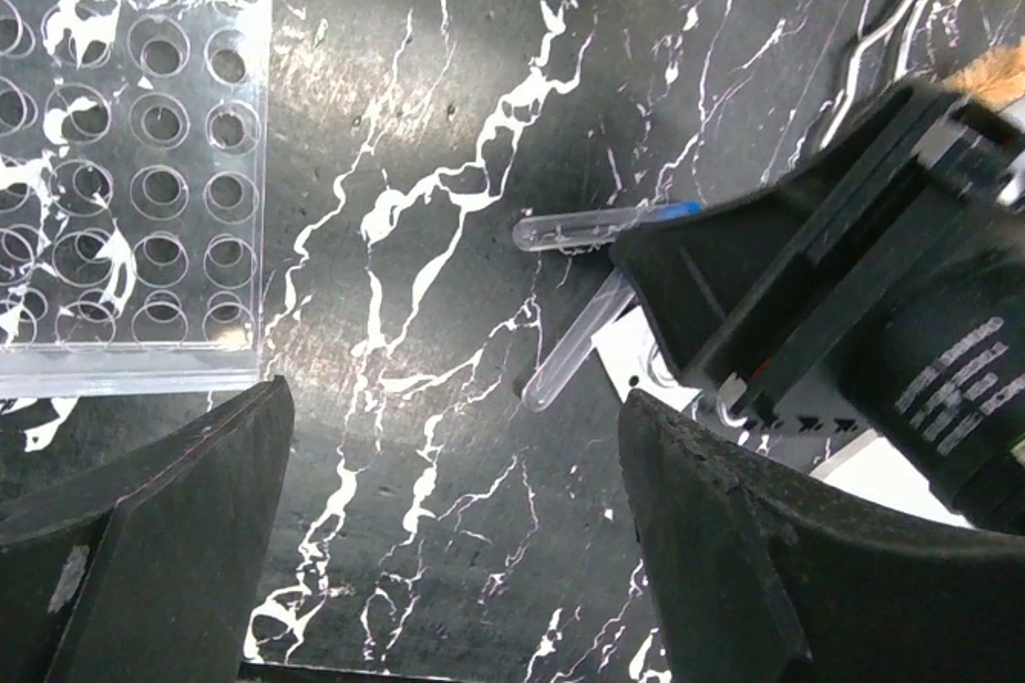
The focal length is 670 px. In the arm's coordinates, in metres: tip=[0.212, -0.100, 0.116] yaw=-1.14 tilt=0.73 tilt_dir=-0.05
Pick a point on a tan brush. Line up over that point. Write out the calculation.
Tan brush: at (1010, 69)
Spot straight below the gripper: (346, 307)
Offset right in the image ≈ 0.304 m
Offset up in the image ≈ 0.092 m
Image right, in the arm's axes = (cos(yaw), sin(yaw)) = (cos(-1.14), sin(-1.14)) = (0.418, -0.909)
Image up, in the arm's axes = (-sin(yaw), cos(yaw)) = (0.909, 0.418)
Move = offset right · image right + offset up · image up = 0.304 · (0.418, -0.909) + 0.092 · (0.909, 0.418) = (0.211, -0.238) m
New position = tip + move = (0.212, -0.100) + (0.211, -0.238) = (0.423, -0.338) m
Length of the move = √(0.211² + (-0.238)²) = 0.318 m
Lined up to begin with (within 0.02 m)? 0.318 ≥ 0.02, so no
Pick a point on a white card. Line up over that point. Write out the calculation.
White card: at (622, 342)
Spot straight below the gripper: (346, 307)
Offset right in the image ≈ 0.120 m
Offset up in the image ≈ -0.026 m
Image right, in the arm's axes = (cos(yaw), sin(yaw)) = (cos(-1.14), sin(-1.14)) = (0.418, -0.909)
Image up, in the arm's axes = (-sin(yaw), cos(yaw)) = (0.909, 0.418)
Move = offset right · image right + offset up · image up = 0.120 · (0.418, -0.909) + (-0.026) · (0.909, 0.418) = (0.027, -0.120) m
New position = tip + move = (0.212, -0.100) + (0.027, -0.120) = (0.239, -0.220) m
Length of the move = √(0.027² + (-0.120)²) = 0.123 m
Lined up to begin with (within 0.02 m)? 0.123 ≥ 0.02, so no
